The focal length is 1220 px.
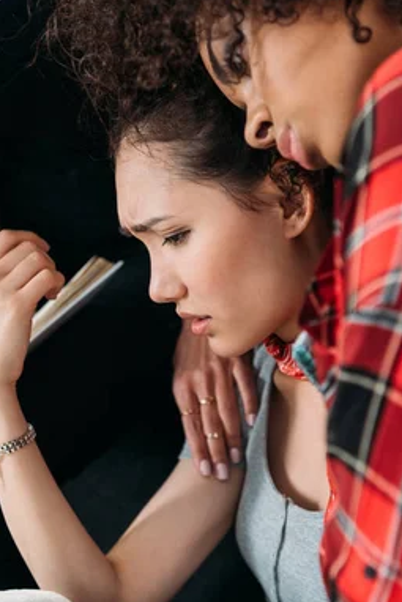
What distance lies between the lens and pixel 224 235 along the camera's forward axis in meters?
1.15

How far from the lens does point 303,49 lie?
0.84 meters

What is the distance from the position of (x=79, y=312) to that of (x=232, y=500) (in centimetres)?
42

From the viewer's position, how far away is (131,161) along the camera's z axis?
3.92 feet

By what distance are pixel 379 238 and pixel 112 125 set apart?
603 millimetres

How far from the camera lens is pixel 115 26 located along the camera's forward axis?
3.70 feet

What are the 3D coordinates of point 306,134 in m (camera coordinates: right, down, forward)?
(0.07, -0.12, 0.87)

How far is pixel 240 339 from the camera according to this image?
119cm

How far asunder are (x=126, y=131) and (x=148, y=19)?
0.53 ft

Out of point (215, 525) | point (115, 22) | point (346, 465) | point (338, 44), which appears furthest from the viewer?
point (215, 525)

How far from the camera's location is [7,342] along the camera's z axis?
4.44 ft

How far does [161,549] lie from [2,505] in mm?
179

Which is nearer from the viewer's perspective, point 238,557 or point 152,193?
point 152,193

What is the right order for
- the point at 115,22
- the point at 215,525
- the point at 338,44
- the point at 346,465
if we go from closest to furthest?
the point at 346,465 < the point at 338,44 < the point at 115,22 < the point at 215,525

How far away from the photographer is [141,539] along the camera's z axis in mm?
1313

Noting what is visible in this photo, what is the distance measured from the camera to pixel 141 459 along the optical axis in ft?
5.80

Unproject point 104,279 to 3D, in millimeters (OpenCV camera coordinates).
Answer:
(-124, -27, 1571)

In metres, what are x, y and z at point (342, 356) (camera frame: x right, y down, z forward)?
(0.08, 0.03, 0.70)

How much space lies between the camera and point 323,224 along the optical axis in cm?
117

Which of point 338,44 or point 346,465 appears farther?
point 338,44

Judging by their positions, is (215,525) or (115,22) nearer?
(115,22)

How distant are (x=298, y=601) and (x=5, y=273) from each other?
1.67 ft

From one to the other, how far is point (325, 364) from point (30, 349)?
802 millimetres
